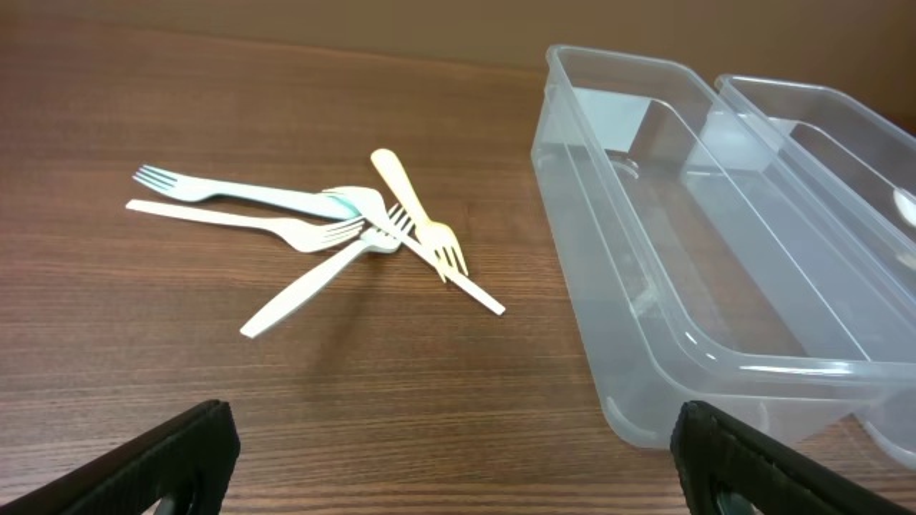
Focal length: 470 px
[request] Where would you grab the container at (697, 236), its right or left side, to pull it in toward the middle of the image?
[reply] left
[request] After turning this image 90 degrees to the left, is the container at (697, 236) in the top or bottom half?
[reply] top
